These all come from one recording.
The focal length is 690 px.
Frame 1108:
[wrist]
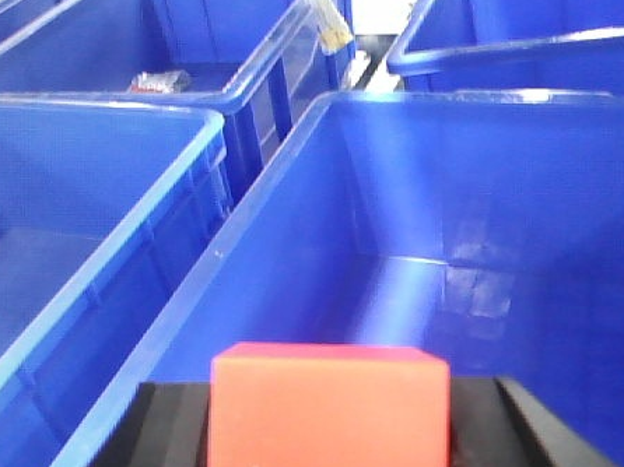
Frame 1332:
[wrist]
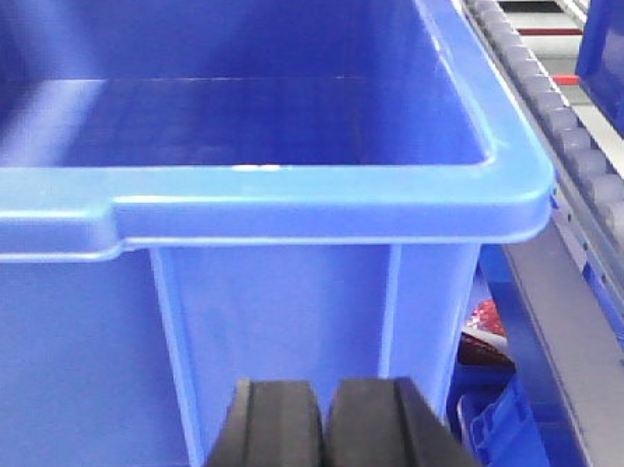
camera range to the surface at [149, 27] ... 60 centimeters
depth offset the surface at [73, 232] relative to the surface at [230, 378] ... -7 centimeters
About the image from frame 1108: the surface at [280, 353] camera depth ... 10 centimeters
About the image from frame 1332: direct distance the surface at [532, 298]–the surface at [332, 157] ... 19 centimeters
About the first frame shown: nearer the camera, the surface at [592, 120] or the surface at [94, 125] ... The surface at [592, 120]
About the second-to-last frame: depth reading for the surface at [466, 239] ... 62 centimeters
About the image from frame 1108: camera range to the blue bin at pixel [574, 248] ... 59 centimeters
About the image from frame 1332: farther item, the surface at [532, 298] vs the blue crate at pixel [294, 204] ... The surface at [532, 298]
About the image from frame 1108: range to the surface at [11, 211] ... 76 centimeters
